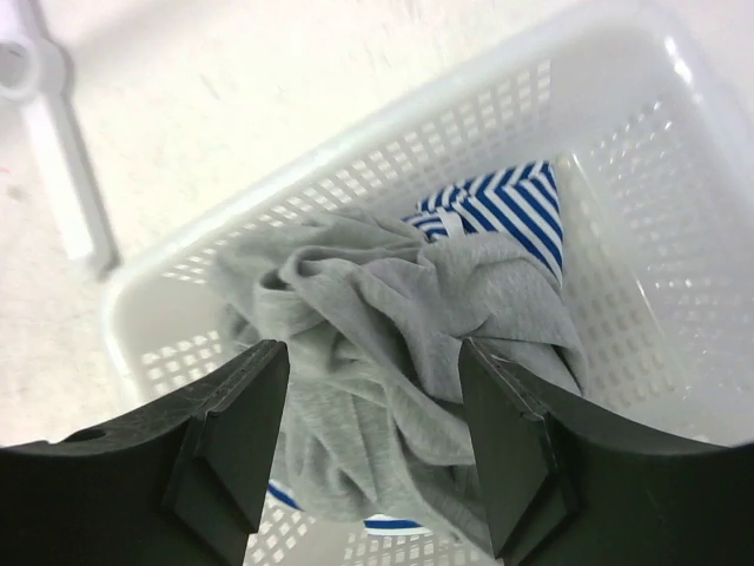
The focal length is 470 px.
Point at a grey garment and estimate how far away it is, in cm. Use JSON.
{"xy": [372, 307], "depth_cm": 19.6}
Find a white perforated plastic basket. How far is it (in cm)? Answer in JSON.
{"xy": [603, 89], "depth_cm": 23.7}
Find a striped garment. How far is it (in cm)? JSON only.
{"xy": [511, 201], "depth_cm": 27.9}
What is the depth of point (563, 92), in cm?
24.3
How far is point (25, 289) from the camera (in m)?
0.426
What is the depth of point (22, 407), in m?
0.436
